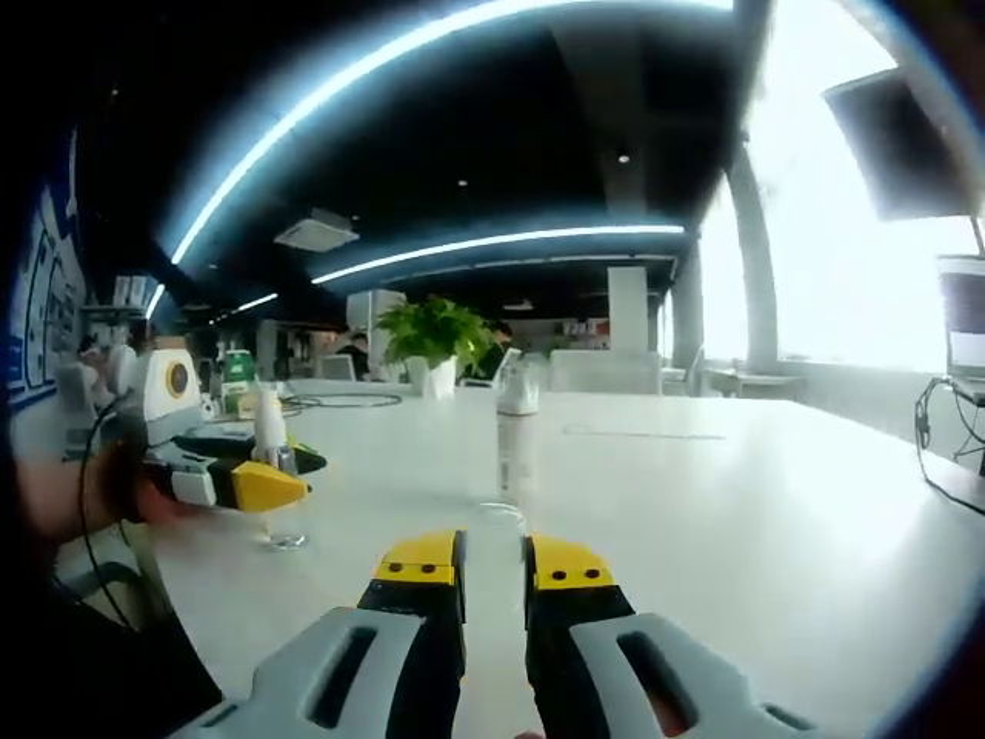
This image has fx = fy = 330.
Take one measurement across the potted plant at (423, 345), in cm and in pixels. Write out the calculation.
Real size ≈ 24.2 cm
Endpoints: (407, 367), (455, 305)
Size in pixels = √((455 - 407)² + (367 - 305)²) = 78 px
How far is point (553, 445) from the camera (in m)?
0.475
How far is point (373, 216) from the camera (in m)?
3.306
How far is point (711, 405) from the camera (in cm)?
82.8
